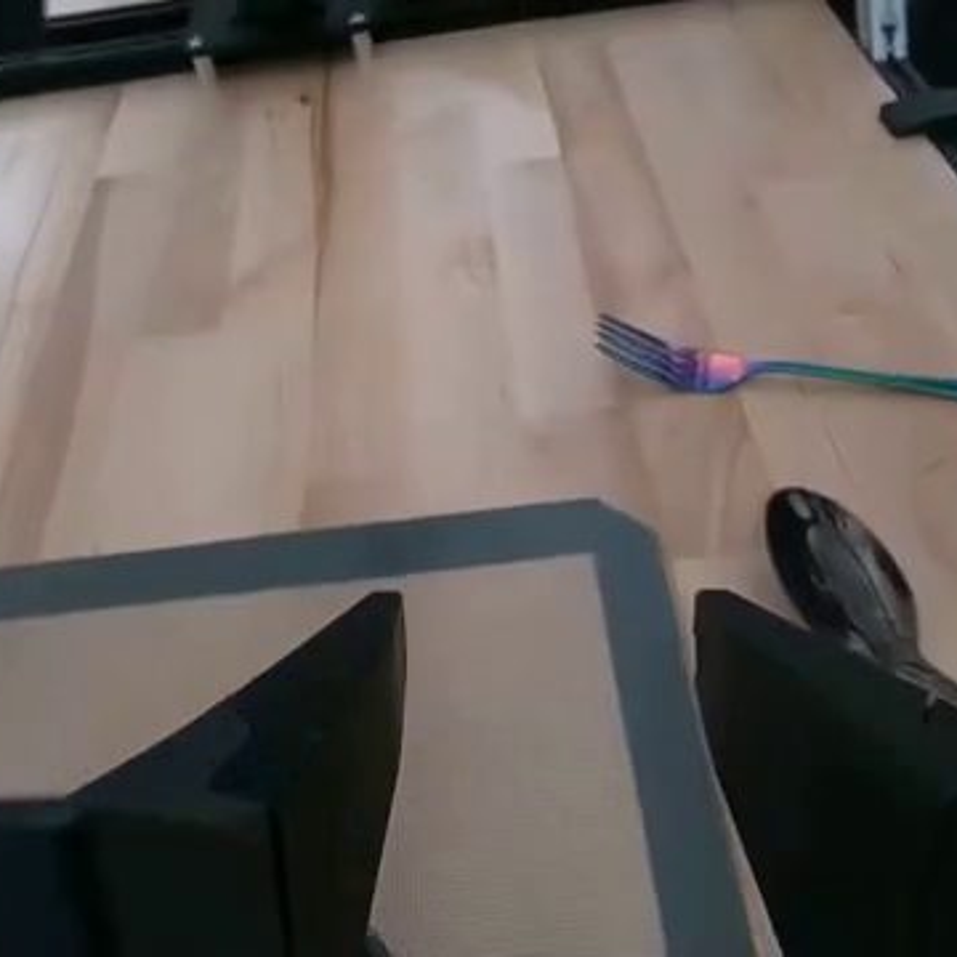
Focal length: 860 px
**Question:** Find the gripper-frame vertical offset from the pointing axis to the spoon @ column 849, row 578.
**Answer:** Down 0.072 m.

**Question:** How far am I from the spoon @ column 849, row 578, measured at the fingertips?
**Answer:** Roughly 0.213 m.

